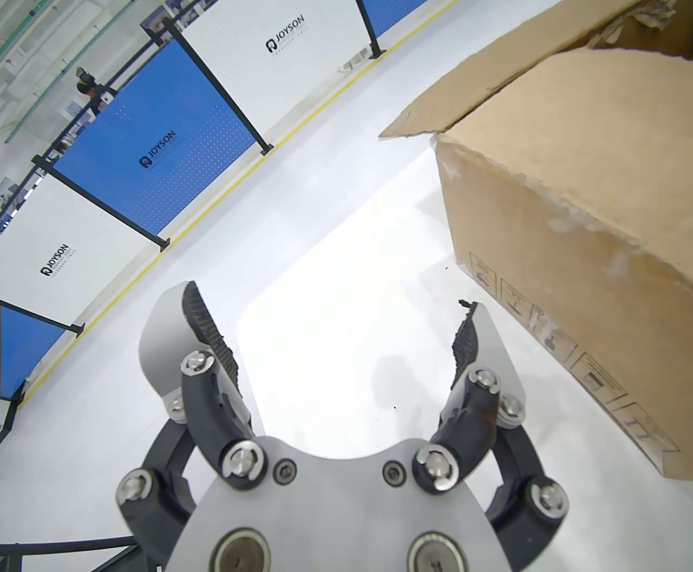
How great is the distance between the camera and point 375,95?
2.022 m

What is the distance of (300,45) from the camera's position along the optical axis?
2117mm

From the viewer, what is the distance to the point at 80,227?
2.186 m

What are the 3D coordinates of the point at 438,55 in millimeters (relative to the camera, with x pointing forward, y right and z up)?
(1878, 788, 1810)

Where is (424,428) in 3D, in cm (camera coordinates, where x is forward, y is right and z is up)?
(22.9, 7.9, -12.2)

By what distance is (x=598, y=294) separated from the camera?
0.122 m

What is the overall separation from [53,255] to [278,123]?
7.931ft

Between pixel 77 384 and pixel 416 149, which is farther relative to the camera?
pixel 77 384

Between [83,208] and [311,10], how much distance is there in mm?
2567

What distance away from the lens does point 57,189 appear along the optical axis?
77.02 inches

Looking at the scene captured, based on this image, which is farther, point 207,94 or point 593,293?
point 207,94

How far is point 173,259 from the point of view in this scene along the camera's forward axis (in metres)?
2.314

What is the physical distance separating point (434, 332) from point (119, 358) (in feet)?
8.357

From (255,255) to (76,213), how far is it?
71.33 inches

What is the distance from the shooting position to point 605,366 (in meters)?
0.148

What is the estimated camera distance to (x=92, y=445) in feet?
5.398

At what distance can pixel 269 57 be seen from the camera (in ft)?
6.819

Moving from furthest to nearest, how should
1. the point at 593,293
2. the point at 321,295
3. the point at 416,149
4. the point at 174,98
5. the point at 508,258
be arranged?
the point at 174,98, the point at 416,149, the point at 321,295, the point at 508,258, the point at 593,293

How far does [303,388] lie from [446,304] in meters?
0.188

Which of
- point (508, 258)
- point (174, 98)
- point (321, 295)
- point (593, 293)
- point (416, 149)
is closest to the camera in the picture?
point (593, 293)

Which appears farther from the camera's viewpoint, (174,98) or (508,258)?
(174,98)

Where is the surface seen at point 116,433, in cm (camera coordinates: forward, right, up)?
(158.8, -143.0, -91.8)

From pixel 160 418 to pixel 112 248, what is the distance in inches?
73.93
